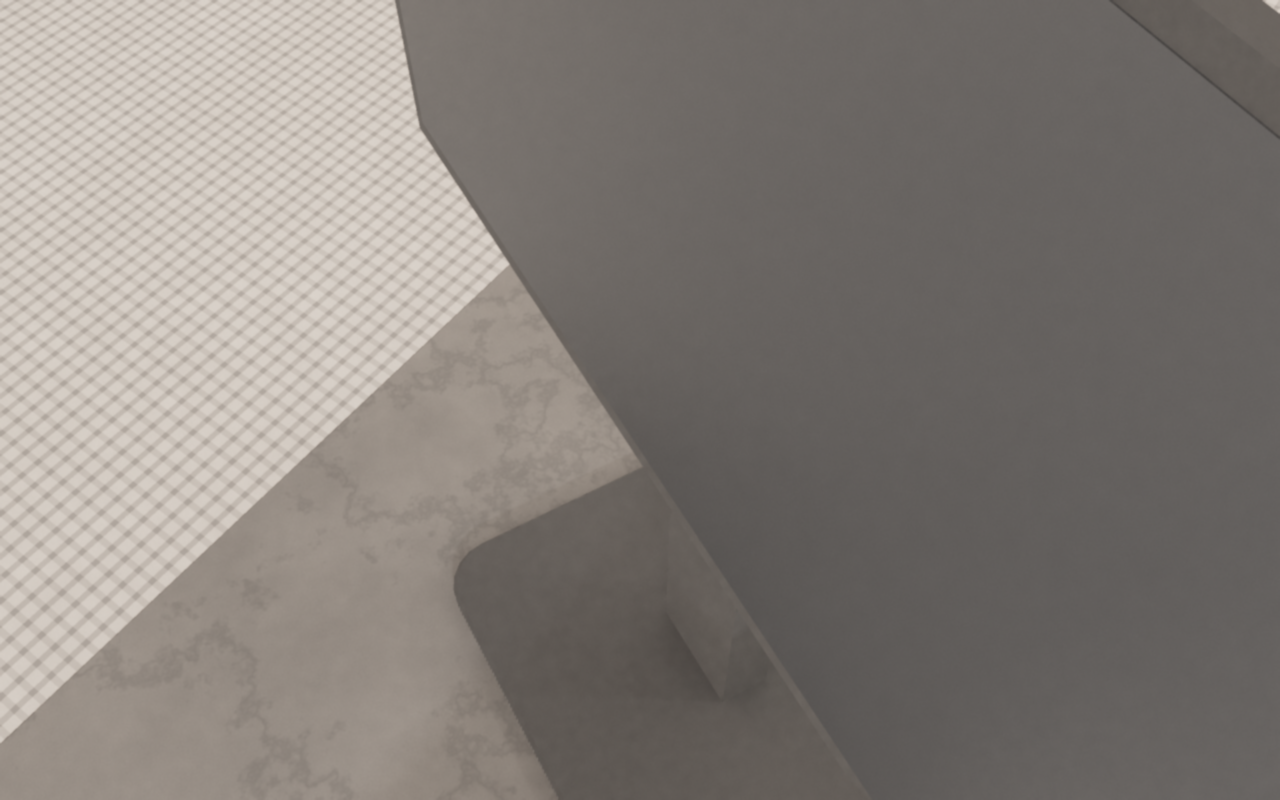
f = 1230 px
1. Of the surface at column 616, row 494 and the surface at column 1208, row 495, which has the smaller depth?
The surface at column 1208, row 495 is closest.
2. Which one is closer to the lens, the surface at column 258, row 351 or the surface at column 635, row 725, in this image?
The surface at column 635, row 725, I think.
3. Which is closer to the camera if you compare the surface at column 454, row 584 and the surface at column 1198, row 523?
Looks like the surface at column 1198, row 523.
4. What is the distance between the camera and the surface at column 626, row 713? Use centimeters.
Looks like 59.5 cm.
